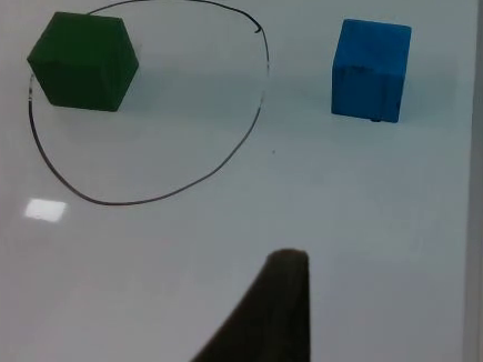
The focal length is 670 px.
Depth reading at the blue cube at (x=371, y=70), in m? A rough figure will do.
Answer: 0.46 meters
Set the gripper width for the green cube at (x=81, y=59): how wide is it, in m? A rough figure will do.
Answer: 0.08 meters
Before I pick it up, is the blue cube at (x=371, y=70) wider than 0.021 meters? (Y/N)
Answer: Y
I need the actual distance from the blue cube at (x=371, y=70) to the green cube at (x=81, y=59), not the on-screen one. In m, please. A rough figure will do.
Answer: 0.20 meters
